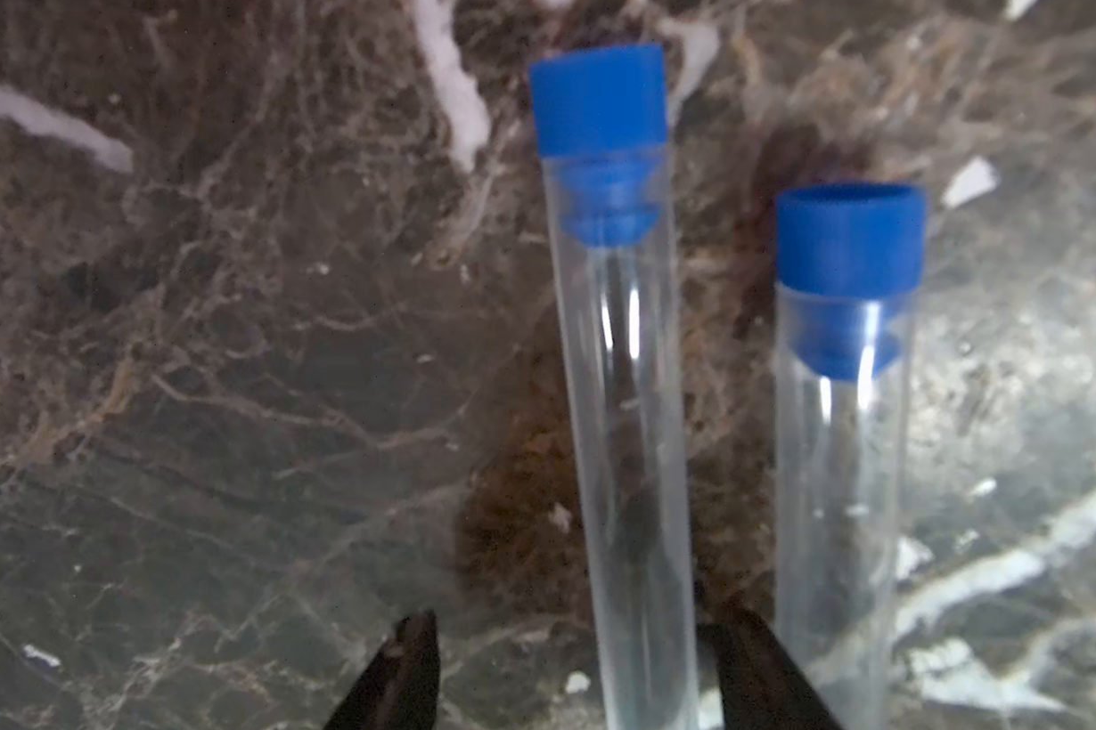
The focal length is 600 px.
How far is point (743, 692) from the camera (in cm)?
8.3
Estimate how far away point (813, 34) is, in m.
0.071
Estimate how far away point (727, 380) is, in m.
0.084
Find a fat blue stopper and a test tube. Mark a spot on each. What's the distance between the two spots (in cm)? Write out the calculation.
Fat blue stopper: at (847, 230), depth ~ 6.3 cm
Test tube: at (640, 537), depth ~ 8.9 cm
Difference across the image ~ 4.4 cm
Depth difference = 8.9 - 6.3 = 2.6 cm
Distance = sqrt(difference across the image**2 + depth difference**2) = sqrt(4.4**2 + 2.6**2) = 5.1 cm
